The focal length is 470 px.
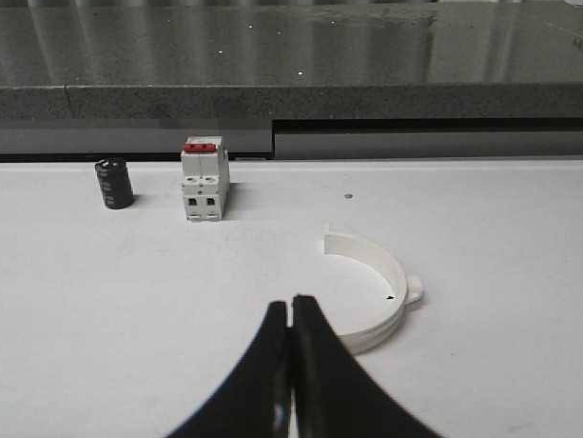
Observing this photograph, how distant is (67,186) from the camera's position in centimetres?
53.3

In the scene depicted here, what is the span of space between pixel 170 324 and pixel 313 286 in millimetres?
115

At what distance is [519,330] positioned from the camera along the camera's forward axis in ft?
1.117

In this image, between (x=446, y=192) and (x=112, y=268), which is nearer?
(x=112, y=268)

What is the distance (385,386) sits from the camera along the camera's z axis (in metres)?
0.302

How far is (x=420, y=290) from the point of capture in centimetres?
35.9

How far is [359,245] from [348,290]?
45mm

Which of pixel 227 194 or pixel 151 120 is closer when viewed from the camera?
pixel 227 194

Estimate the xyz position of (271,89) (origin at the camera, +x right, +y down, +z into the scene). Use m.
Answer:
(-0.022, -0.141, 0.510)

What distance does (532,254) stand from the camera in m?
0.414

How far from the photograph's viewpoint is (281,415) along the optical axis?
7.1cm

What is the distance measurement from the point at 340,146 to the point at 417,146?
0.311 feet

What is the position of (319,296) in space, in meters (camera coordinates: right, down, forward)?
(0.022, 0.061, 0.373)

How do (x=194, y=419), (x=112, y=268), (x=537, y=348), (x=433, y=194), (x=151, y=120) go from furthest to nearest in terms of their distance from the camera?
(x=151, y=120) > (x=433, y=194) > (x=112, y=268) > (x=537, y=348) > (x=194, y=419)

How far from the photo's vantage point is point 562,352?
0.323m

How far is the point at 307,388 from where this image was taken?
0.265 feet

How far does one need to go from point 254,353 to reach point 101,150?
1.774 feet

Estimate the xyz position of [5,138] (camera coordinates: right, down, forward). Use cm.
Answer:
(-34.3, -9.6, 56.2)

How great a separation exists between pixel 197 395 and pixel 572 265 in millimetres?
321

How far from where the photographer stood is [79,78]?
1.775 feet

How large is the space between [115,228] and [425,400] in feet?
1.050

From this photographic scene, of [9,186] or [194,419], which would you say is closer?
[194,419]

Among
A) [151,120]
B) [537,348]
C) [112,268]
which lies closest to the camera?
[537,348]
